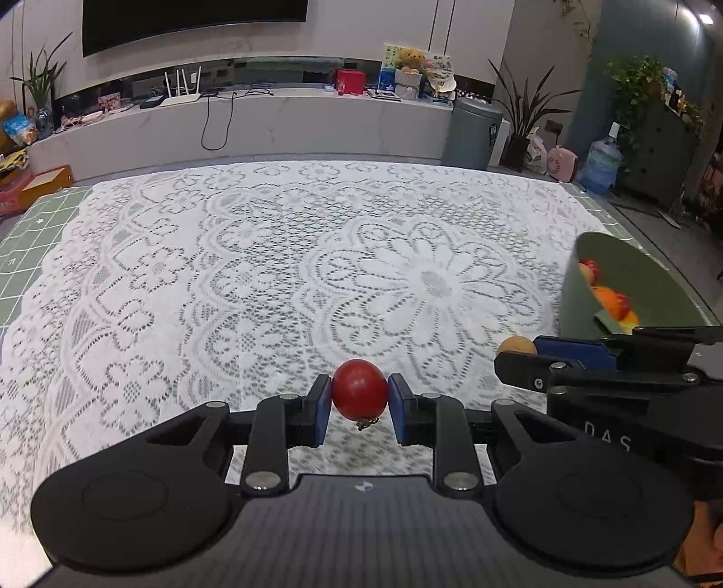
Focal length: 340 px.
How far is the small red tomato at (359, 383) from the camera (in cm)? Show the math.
Actual size: about 2.9 cm
Endpoints: (359, 358), (359, 421)
Apparent size = 421 - 358 = 63 px
Distance = focal length * actual size / apparent size = 340 * 2.9 / 63 = 15.7 cm
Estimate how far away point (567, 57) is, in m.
1.523
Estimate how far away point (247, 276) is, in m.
0.294
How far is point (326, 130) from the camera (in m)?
1.505
